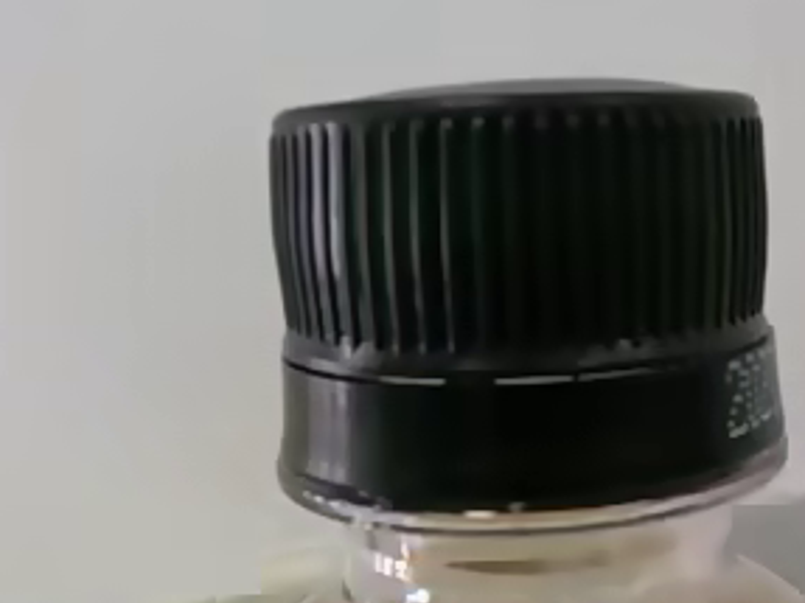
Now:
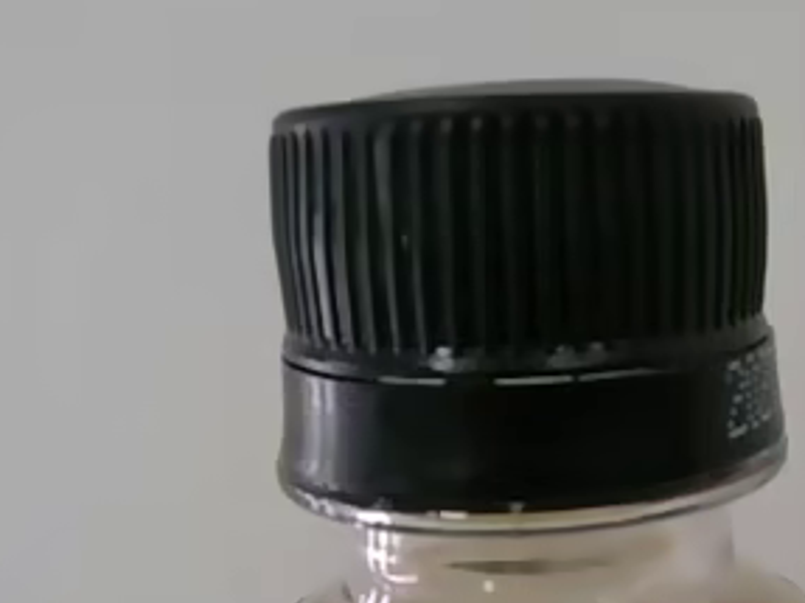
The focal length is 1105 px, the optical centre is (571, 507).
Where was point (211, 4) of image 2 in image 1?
out of view
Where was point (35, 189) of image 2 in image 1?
out of view
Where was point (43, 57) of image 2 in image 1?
out of view
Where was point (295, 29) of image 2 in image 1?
out of view
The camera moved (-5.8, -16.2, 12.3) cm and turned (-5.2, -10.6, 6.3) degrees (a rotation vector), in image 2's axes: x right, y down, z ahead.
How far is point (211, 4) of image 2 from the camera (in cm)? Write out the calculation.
Match in image 1: out of view, so can't triangulate
Depth by eye: about 28.7 cm
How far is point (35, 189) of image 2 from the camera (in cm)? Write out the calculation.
Match in image 1: out of view, so can't triangulate
Depth by eye: about 32.0 cm
